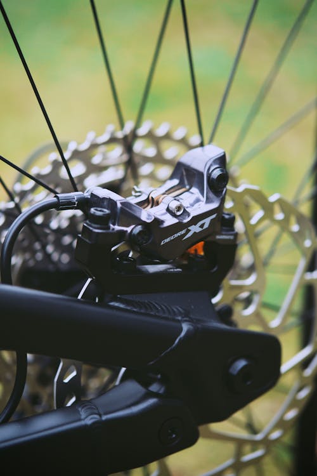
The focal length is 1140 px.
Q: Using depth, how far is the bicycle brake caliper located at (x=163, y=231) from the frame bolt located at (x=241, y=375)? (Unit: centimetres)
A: Best guess: 10.2 cm.
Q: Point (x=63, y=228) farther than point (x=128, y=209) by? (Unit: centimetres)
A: Close to 16.2 cm.
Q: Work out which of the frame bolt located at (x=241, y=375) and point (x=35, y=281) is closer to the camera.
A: Looks like the frame bolt located at (x=241, y=375).
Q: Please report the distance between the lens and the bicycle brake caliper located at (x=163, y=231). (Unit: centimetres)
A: Approximately 57.1 cm.
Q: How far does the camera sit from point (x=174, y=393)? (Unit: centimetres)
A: 59.5 cm from the camera.
